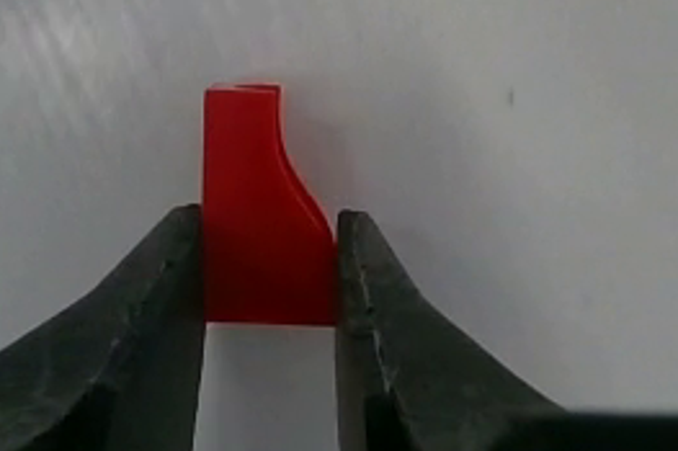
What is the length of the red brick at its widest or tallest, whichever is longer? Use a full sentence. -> Measured along its longest side, the red brick is about 1.3 inches.
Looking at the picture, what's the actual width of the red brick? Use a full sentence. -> A grasp on the red brick requires a jaw opening of about 0.7 inches.
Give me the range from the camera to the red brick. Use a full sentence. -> The red brick is at a depth of 5.7 inches.
